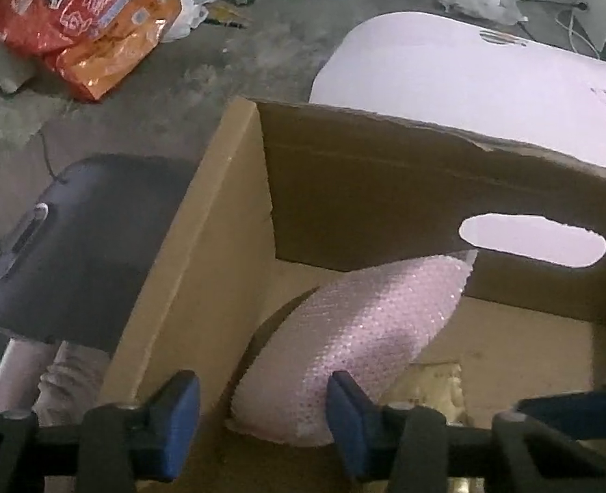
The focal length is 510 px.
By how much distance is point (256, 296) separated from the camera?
0.249 meters

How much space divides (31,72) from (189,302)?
1304mm

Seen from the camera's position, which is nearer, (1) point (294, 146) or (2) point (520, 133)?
(1) point (294, 146)

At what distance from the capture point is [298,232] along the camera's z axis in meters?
0.260

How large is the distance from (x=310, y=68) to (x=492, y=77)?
0.873m

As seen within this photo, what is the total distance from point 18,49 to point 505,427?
1.288 meters

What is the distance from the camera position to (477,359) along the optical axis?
25.6 centimetres

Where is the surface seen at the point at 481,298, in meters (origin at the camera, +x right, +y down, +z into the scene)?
(0.100, 0.028, 0.275)

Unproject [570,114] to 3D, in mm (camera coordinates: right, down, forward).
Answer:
(239, -118, 403)

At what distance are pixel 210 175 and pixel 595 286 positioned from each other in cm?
20.6

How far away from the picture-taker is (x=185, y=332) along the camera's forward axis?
0.164 metres

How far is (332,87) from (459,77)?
11.5 centimetres

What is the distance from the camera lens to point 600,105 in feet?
1.363

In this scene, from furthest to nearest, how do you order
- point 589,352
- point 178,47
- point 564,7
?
point 564,7
point 178,47
point 589,352

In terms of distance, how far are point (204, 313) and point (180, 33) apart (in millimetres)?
1319

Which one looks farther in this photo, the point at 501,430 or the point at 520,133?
the point at 520,133

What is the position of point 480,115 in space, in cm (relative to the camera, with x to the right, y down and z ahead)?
(14.6, -10.7, 39.3)

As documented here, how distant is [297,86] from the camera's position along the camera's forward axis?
3.913ft

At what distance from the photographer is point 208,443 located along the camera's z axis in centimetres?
20.1

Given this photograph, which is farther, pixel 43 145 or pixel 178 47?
pixel 178 47

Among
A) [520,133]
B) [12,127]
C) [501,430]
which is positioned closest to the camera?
[501,430]

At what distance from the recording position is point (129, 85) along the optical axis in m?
1.204

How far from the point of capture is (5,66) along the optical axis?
1.118 meters
